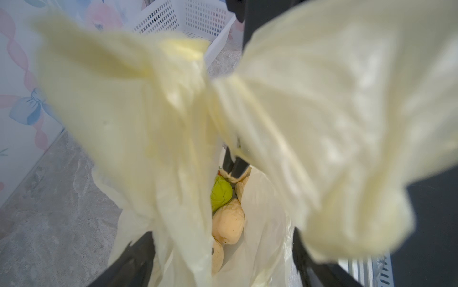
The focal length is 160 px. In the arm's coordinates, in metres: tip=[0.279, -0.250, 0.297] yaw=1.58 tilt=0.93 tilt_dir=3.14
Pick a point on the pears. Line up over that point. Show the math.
Pears: at (228, 225)
Where the gripper would land: (224, 232)
Offset right in the picture ≈ 0.008 m
Offset up in the picture ≈ 0.012 m
Picture right, in the arm's axes = (cos(yaw), sin(yaw)) = (cos(1.58), sin(1.58)) = (-0.009, 1.000)
Picture up, in the arm's axes = (-sin(yaw), cos(yaw)) = (-1.000, -0.009)
Move = offset right × picture right + offset up × picture up = 0.008 × (-0.009, 1.000) + 0.012 × (-1.000, -0.009) = (-0.012, 0.008) m
Goal = tip + move = (0.279, -0.250) + (-0.012, 0.008) = (0.267, -0.242) m
Length of the move = √((-0.012)² + 0.008²) = 0.014 m
Already lined up (within 0.02 m)? 0.014 < 0.02, so yes
